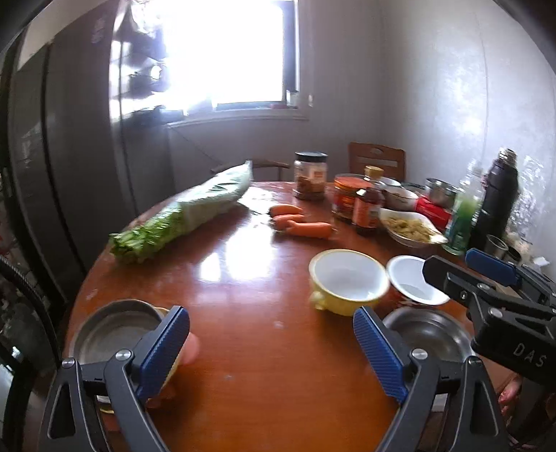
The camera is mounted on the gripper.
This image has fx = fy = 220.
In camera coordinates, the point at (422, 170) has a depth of 112 centimetres.
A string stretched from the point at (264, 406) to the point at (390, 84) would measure 184 centimetres.
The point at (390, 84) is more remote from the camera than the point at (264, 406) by 107 centimetres.
